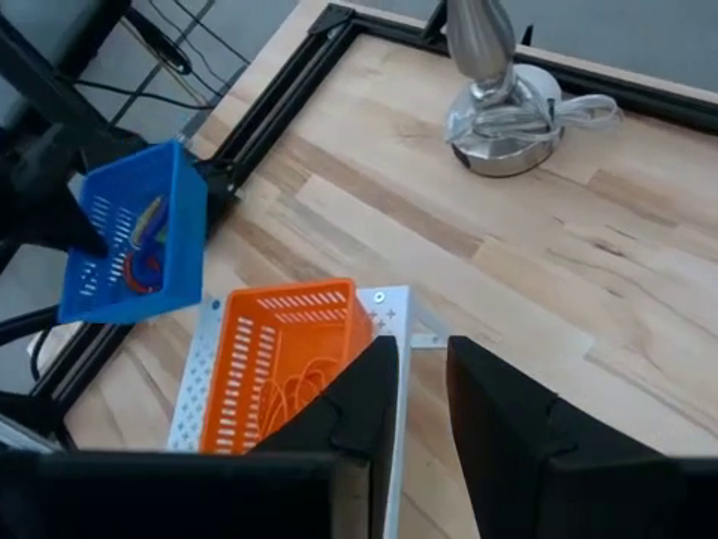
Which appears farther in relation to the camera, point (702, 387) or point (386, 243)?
point (386, 243)

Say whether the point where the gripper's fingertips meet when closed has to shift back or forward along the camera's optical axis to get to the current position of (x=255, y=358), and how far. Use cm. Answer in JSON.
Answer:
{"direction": "forward", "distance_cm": 28.2}

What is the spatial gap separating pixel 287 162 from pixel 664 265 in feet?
1.630

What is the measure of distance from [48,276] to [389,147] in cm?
225.4

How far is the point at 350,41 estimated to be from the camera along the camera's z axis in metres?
0.755

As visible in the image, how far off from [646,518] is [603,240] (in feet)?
1.565

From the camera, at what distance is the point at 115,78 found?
2.466m

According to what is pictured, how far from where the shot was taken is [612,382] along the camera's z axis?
41.2 cm

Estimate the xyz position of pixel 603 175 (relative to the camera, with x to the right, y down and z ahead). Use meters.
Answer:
(0.250, -0.095, 0.485)

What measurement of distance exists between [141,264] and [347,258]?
0.233 metres

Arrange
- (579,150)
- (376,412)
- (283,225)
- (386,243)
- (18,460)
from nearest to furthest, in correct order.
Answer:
(18,460)
(376,412)
(579,150)
(386,243)
(283,225)

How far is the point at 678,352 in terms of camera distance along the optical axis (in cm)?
39.7

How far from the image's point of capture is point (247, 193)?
723 millimetres

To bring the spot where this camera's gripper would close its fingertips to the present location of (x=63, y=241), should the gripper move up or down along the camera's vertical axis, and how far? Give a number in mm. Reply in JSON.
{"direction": "up", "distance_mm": 43}

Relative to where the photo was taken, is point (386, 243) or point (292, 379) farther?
point (386, 243)

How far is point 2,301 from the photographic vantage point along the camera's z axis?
2.415m

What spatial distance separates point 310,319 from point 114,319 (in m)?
0.173

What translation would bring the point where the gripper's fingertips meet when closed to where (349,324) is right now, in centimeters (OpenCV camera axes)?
(-2.0, 1.7, 21.4)

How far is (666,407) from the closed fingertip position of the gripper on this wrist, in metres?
0.378

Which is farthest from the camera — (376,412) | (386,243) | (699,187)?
(386,243)

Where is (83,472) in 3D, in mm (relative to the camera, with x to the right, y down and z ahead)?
(-20, 15, 35)

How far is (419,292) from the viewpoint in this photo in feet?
1.739

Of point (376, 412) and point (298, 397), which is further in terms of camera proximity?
point (298, 397)

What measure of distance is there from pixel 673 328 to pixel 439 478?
24.7 centimetres

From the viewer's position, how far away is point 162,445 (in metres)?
0.611

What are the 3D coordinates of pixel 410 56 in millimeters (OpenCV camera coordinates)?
(73, -300, 681)

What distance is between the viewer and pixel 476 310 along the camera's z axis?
1.618 ft
